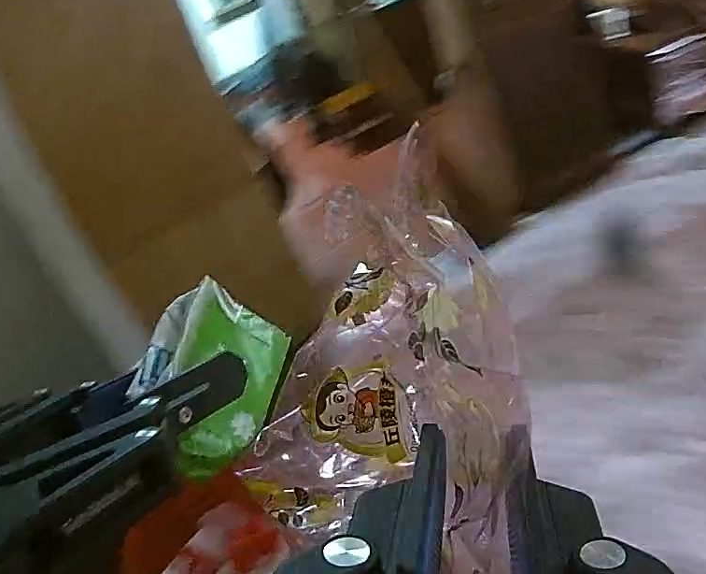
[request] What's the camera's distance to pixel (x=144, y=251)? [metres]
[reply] 1.50
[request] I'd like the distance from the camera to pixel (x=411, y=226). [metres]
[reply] 0.15
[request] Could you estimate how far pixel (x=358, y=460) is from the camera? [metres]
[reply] 0.13
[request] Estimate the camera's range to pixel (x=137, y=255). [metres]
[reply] 1.49
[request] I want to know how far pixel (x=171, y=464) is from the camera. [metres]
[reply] 0.15
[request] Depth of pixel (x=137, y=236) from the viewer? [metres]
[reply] 1.47
